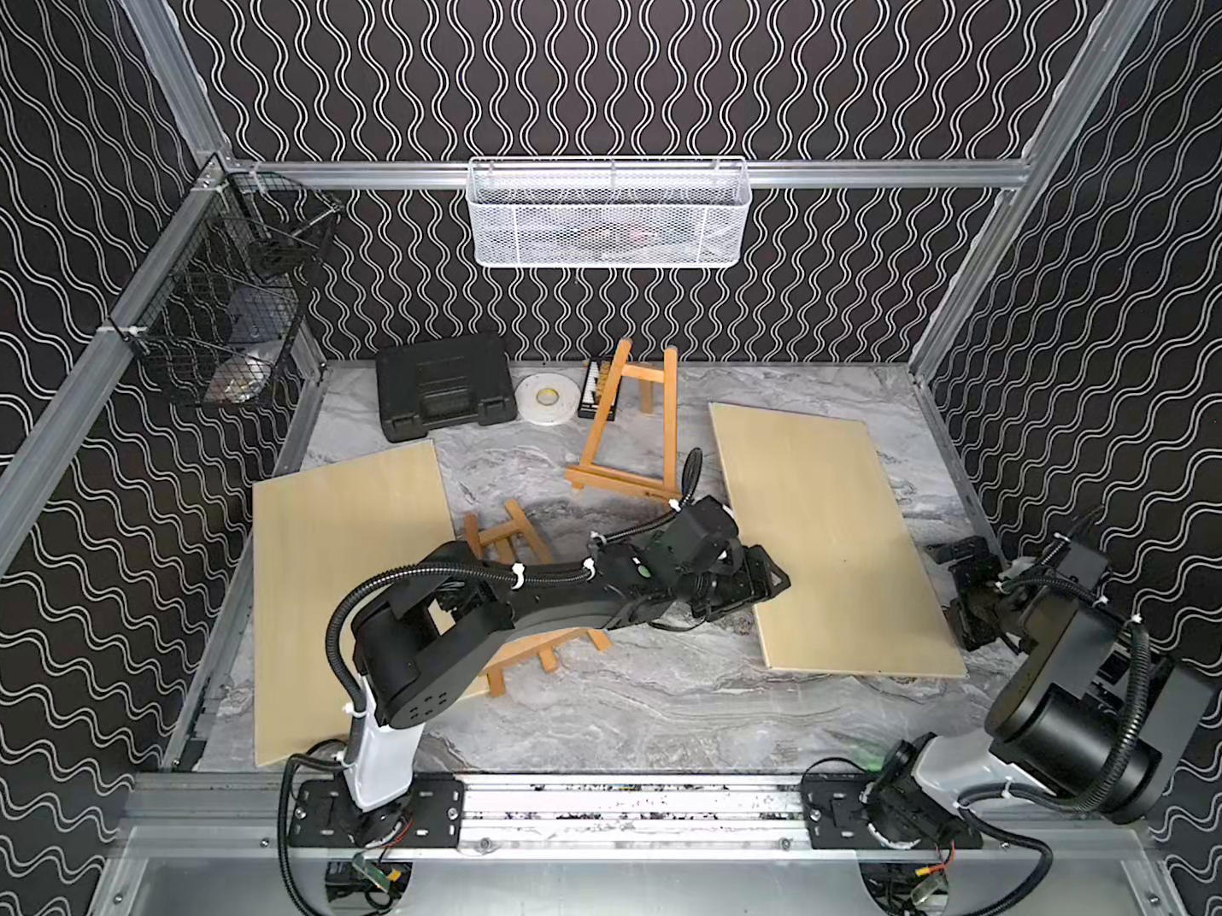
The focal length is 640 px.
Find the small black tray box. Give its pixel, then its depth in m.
(588, 394), 1.161 m
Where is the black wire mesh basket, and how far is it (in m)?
(216, 317), 0.958 m
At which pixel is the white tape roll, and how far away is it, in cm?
(543, 399), 116.9 cm
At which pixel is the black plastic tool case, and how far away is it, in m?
(425, 386), 1.134 m
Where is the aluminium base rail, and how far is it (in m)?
(723, 844), 0.752 m
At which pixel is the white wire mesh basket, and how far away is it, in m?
(642, 213), 1.041 m
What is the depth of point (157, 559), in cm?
81.9
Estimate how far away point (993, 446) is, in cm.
104.7
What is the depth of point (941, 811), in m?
0.644
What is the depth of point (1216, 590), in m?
0.658
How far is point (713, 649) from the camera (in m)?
0.892
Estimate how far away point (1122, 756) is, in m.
0.398
